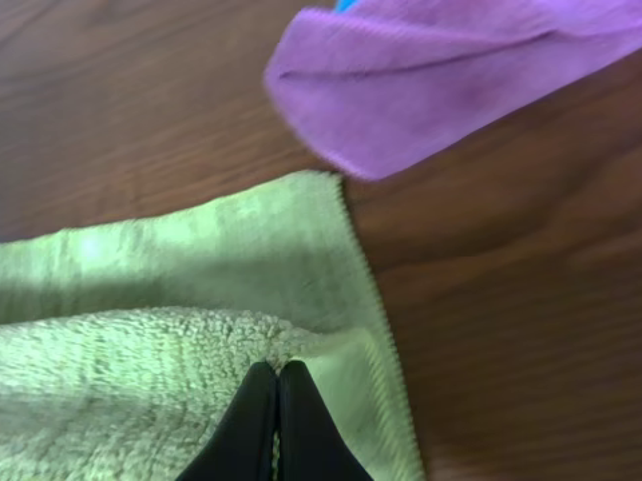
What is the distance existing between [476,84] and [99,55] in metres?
0.23

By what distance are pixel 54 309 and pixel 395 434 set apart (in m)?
0.17

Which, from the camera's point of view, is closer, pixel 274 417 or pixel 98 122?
pixel 274 417

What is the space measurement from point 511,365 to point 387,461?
0.173 feet

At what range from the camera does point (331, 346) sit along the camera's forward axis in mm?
161

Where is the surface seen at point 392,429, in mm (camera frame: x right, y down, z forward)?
(24, 64, 151)

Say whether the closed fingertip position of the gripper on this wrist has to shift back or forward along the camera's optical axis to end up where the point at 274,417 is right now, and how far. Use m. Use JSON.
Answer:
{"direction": "back", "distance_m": 0.018}

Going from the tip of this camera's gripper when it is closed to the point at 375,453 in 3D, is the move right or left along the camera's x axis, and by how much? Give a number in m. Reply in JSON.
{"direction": "right", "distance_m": 0.028}

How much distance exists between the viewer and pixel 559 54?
17.1 centimetres

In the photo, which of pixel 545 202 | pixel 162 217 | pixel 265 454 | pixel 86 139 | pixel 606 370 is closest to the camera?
pixel 265 454

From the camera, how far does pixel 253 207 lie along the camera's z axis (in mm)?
196

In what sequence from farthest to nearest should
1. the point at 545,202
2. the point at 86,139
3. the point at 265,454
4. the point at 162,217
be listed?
the point at 86,139 → the point at 162,217 → the point at 545,202 → the point at 265,454

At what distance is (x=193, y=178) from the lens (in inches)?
8.27

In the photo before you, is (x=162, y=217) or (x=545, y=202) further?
(x=162, y=217)

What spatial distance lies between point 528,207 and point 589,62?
6.2 centimetres

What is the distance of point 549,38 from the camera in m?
0.17

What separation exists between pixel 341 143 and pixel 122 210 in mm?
120

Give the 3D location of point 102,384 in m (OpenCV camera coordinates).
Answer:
(-0.092, 0.060, 0.173)

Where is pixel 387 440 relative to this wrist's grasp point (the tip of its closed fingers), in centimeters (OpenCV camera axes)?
(3.2, 3.3, 5.4)

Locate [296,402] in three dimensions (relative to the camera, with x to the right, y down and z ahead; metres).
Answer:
(-0.004, 0.027, 0.073)

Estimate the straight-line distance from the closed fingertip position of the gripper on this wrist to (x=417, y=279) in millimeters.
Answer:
91

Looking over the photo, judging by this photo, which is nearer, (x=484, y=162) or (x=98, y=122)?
(x=484, y=162)

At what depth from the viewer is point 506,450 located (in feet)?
0.47

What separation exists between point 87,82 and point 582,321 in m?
0.28

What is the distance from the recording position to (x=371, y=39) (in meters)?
0.16

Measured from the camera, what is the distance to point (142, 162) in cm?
22.2

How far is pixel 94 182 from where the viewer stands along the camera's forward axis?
22.5 cm
